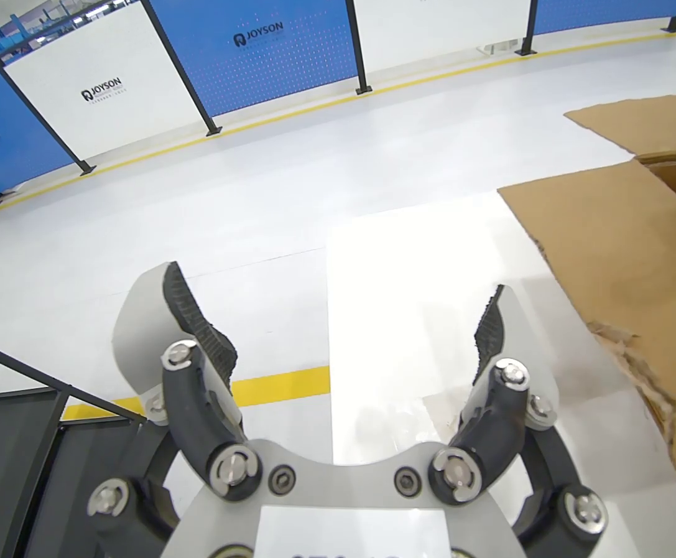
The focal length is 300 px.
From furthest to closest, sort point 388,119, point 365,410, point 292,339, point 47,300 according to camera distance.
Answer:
point 388,119, point 47,300, point 292,339, point 365,410

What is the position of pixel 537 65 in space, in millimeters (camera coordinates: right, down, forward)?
(1534, -1639, 2118)

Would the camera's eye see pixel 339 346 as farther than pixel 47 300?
No

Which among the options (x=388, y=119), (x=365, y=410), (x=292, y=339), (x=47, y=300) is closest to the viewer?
(x=365, y=410)

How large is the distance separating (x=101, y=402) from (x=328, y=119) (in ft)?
7.377

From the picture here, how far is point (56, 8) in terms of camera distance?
2.689 meters

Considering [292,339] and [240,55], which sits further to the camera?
[240,55]

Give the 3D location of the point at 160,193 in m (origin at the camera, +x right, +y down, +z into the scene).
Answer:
(-1.293, -0.625, 2.123)

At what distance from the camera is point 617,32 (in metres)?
2.175

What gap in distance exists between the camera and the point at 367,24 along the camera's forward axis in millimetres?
2130

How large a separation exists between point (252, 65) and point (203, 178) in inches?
41.19

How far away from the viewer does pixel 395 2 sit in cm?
203.2

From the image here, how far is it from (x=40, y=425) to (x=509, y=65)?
3.332 m

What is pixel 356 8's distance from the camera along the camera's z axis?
205.3 cm

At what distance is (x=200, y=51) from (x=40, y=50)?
1.219m

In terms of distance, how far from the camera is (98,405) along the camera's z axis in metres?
0.877

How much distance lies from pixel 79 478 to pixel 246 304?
2.692ft

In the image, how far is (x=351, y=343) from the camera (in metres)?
0.396

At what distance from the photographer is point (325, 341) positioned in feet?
3.705

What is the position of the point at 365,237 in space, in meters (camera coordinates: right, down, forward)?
(0.046, -0.069, 0.494)

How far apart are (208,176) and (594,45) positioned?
3.256m

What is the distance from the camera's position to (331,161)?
1.879 metres
